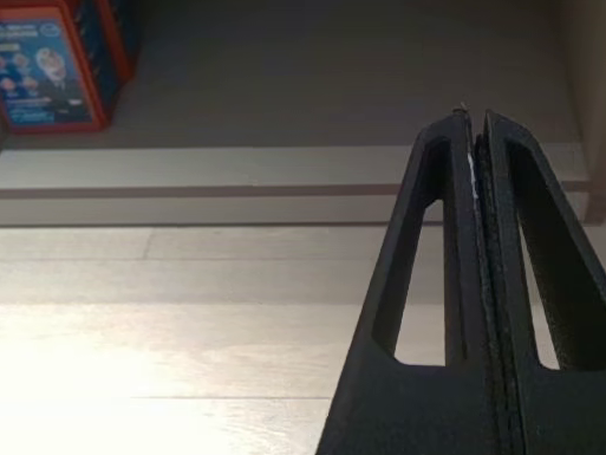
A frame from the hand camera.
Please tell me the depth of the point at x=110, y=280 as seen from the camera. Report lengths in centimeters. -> Approximately 99.7 cm
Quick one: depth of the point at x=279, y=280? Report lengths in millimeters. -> Approximately 965 mm
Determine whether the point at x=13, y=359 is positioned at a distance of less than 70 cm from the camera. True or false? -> False
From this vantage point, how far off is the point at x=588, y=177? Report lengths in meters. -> Approximately 0.906 m
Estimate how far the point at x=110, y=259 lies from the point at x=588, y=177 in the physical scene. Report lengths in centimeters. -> Approximately 61.1 cm
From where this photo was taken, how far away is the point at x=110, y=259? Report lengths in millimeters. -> Approximately 1021 mm
